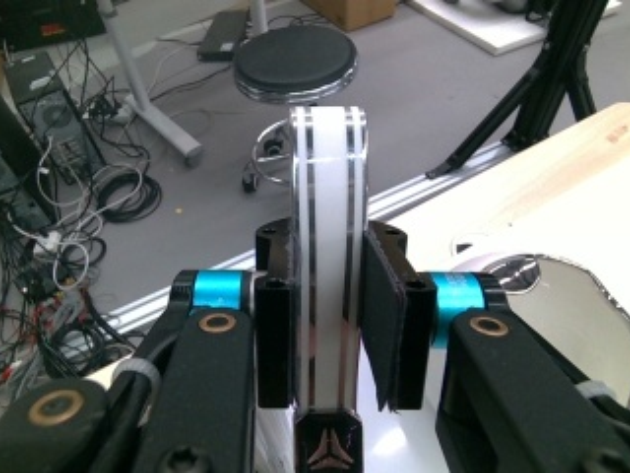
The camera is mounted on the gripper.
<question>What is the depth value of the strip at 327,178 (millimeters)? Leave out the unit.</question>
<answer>85</answer>
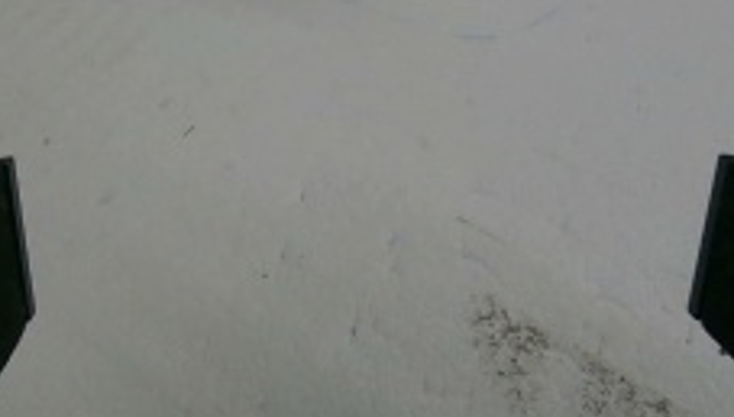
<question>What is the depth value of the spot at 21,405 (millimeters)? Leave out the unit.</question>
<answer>159</answer>
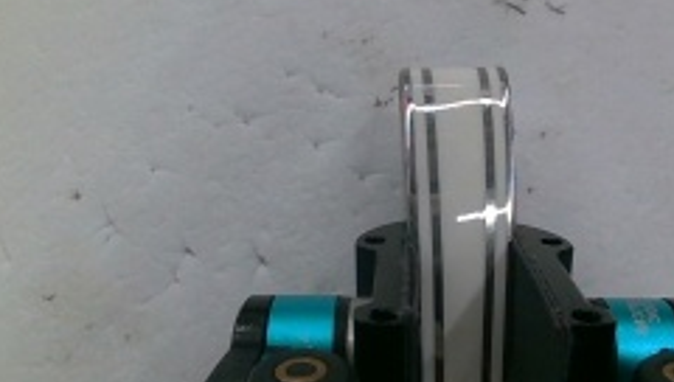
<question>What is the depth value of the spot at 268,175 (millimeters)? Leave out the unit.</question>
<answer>121</answer>
